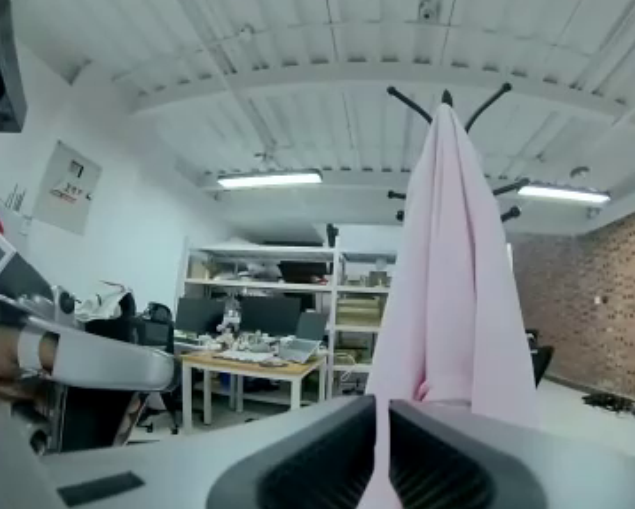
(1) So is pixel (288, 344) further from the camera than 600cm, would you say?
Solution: no
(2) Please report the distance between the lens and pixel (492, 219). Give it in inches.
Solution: 11.2in.
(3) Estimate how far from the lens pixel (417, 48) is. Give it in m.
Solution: Its depth is about 1.462m.
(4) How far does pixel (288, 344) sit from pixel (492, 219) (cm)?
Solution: That's roughly 216.9cm.
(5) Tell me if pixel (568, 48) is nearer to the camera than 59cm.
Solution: no
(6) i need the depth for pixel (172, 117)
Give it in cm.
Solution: 250.8cm or so.
